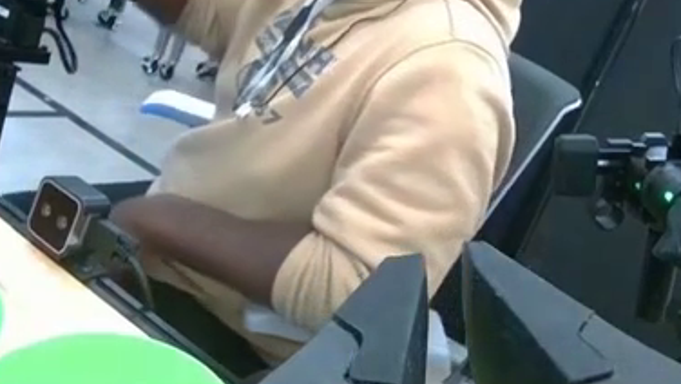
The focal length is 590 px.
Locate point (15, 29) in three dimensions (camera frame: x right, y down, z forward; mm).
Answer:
(-434, -218, 803)

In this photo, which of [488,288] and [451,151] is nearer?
[488,288]

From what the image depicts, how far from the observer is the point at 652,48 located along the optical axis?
1381 mm

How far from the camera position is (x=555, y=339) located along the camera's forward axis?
0.221ft

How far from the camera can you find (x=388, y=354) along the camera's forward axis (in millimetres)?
66

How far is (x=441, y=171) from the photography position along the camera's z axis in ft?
1.507

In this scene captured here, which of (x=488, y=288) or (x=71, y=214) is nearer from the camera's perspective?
(x=488, y=288)

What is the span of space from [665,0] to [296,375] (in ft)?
5.262

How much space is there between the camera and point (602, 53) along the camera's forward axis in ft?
4.639

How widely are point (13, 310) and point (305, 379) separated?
0.397 meters

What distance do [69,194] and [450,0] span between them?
358 millimetres

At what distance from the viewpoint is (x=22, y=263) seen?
1.457 ft

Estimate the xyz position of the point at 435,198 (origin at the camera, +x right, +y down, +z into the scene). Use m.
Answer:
(0.075, 0.005, 0.460)

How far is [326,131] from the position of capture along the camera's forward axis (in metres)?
0.508

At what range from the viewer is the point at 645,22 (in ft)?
4.519

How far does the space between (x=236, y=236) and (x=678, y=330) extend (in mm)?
352

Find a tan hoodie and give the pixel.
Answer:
[345,136]
